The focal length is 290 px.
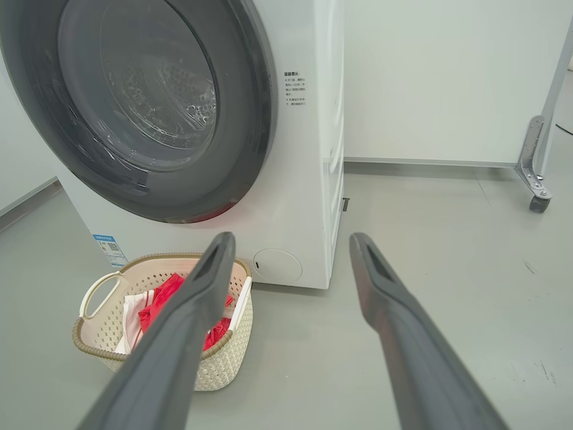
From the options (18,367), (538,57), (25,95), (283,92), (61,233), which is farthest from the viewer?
(61,233)

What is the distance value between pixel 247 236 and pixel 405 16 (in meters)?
0.724

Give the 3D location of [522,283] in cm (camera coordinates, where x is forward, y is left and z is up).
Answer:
(64.2, -52.5, -15.2)

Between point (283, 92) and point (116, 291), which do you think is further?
point (116, 291)

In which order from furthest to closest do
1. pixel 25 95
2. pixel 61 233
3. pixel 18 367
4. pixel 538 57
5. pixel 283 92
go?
pixel 61 233 → pixel 538 57 → pixel 18 367 → pixel 25 95 → pixel 283 92

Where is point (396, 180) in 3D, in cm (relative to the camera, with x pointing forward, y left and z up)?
(108.7, -39.7, 12.7)

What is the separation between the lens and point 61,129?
52.7cm

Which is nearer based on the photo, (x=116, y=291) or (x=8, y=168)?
(x=116, y=291)

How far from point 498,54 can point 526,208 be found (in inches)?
17.33

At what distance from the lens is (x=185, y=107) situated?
0.510m

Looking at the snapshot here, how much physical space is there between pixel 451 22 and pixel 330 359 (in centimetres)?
88.2

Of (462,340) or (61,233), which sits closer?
(462,340)

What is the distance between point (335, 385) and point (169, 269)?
0.396 m

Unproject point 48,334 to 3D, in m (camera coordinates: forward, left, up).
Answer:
(0.633, 0.545, -0.271)

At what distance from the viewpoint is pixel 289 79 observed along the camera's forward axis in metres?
0.418

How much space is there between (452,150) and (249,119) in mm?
812

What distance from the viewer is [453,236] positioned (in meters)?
0.800

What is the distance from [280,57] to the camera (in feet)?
1.333

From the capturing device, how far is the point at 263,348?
566 mm

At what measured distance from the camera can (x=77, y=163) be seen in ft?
1.799

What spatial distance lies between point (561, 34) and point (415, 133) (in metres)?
0.406

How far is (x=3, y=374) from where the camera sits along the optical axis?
1.806 feet

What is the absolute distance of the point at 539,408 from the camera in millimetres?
431
